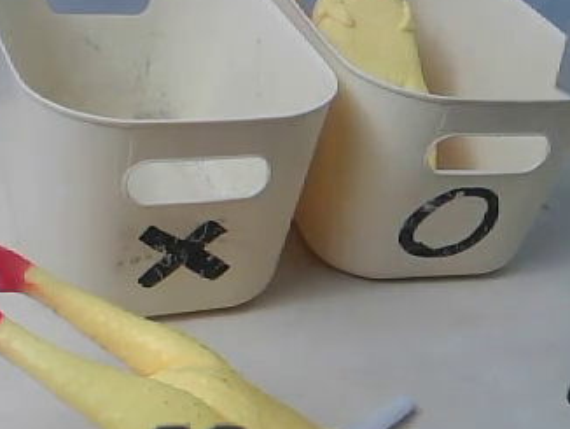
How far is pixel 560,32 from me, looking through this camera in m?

about 0.613 m

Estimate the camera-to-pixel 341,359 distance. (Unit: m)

about 0.521 m

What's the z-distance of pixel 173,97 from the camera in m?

about 0.664 m

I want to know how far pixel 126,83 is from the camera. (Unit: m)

about 0.658 m

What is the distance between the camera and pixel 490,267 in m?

about 0.618 m

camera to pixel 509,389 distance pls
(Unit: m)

about 0.533 m

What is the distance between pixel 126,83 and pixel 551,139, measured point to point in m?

about 0.308 m

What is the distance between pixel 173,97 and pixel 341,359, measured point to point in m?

about 0.257 m

